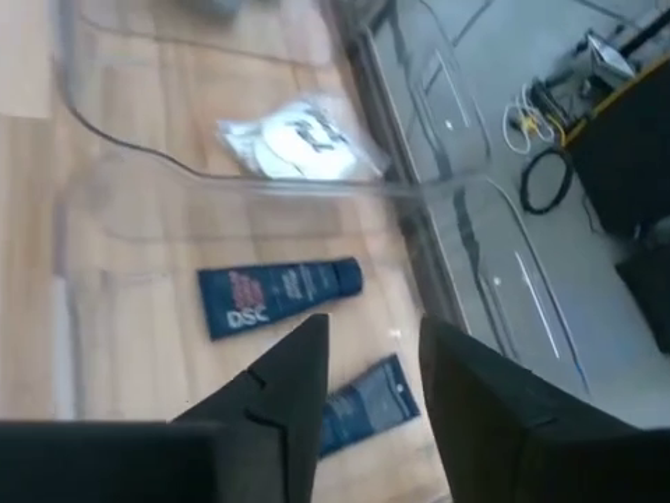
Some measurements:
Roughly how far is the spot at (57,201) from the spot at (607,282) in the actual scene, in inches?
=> 88.7 in
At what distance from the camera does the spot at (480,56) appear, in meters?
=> 2.401 m
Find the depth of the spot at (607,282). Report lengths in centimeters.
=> 202.2 cm
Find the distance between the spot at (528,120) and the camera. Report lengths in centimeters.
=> 227.4 cm
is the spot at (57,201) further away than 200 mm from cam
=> Yes
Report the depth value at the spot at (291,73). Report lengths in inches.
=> 15.9 in
